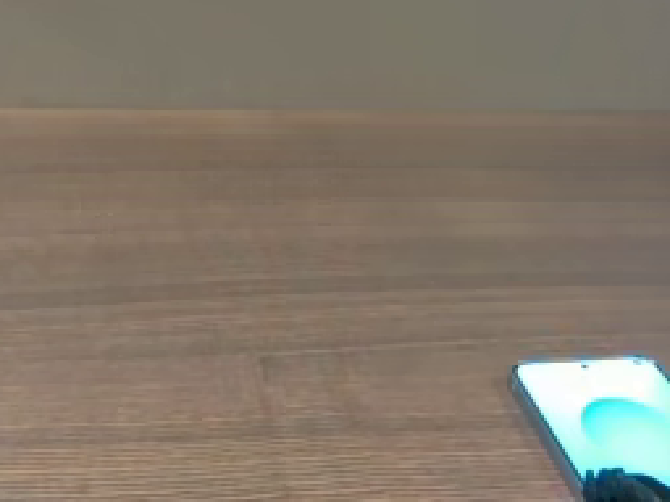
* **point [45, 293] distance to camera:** 411 millimetres.
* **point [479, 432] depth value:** 374 millimetres.
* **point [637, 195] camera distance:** 587 millimetres.
